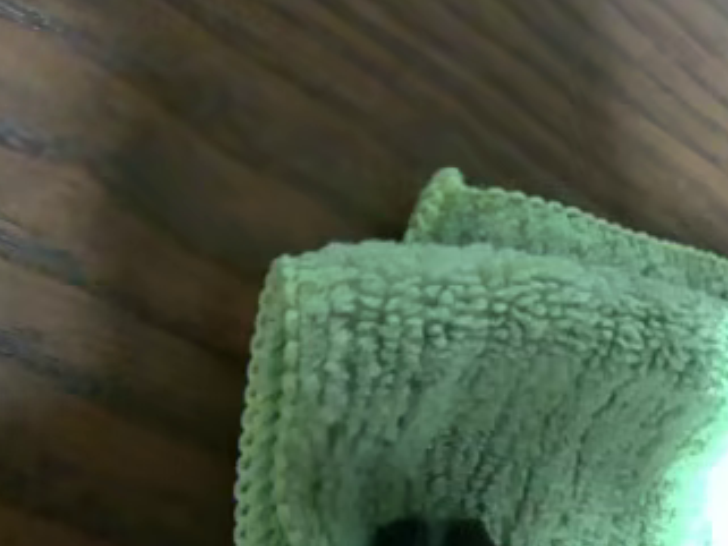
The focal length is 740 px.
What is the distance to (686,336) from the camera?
10.8cm

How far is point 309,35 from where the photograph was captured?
9.2 centimetres

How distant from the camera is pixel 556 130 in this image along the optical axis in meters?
0.109

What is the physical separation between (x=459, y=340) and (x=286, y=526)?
31 millimetres

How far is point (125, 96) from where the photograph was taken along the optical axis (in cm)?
8.3

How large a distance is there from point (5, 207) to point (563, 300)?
0.222 feet

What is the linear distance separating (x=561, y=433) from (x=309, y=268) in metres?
0.043

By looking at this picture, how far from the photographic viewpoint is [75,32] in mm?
81

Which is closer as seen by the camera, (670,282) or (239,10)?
(239,10)

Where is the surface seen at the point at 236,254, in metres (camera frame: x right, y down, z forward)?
(-0.015, -0.002, 0.089)

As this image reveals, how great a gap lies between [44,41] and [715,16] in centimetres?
10.4

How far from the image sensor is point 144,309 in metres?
0.085

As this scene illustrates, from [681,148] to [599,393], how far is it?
4.7 centimetres

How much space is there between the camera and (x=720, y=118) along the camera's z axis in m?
0.124

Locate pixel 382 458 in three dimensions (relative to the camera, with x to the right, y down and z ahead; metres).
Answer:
(0.002, 0.023, 0.090)

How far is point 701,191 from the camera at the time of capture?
12.3 cm

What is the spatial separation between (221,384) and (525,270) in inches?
1.65

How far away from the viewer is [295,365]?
0.285 ft

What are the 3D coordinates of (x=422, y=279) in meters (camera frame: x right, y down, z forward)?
(0.008, 0.001, 0.092)

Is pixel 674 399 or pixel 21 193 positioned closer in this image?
pixel 21 193

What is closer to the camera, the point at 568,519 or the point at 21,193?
the point at 21,193
